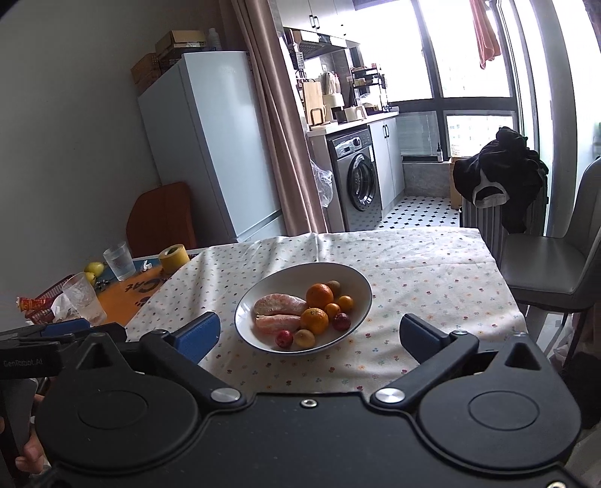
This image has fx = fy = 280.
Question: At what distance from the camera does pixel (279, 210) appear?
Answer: 144.4 centimetres

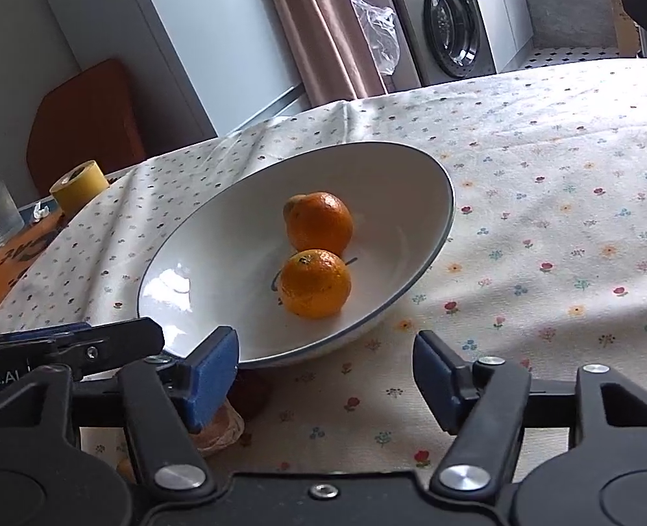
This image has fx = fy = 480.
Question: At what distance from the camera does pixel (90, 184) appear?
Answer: 60.0 centimetres

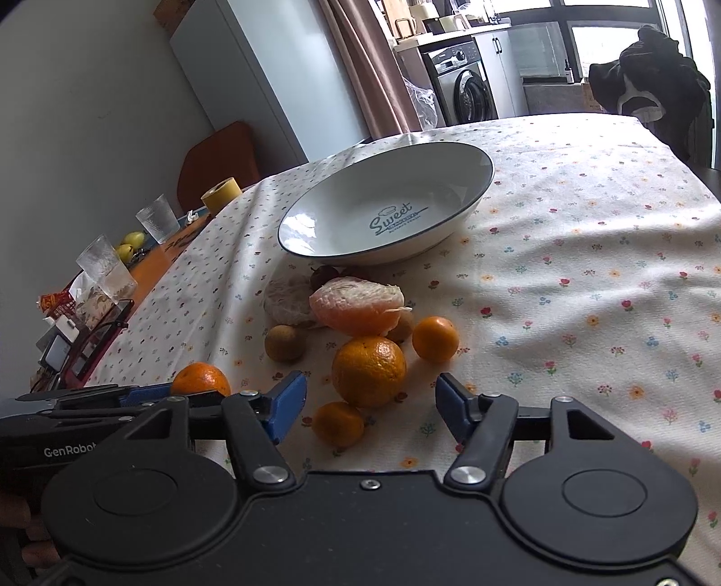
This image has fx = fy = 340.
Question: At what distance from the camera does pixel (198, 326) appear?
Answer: 31.6 centimetres

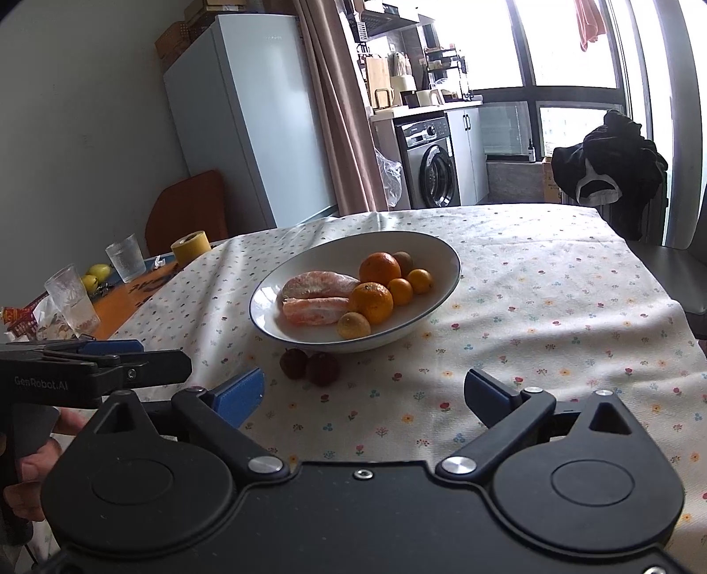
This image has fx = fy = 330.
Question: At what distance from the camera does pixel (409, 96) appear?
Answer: 185.4 centimetres

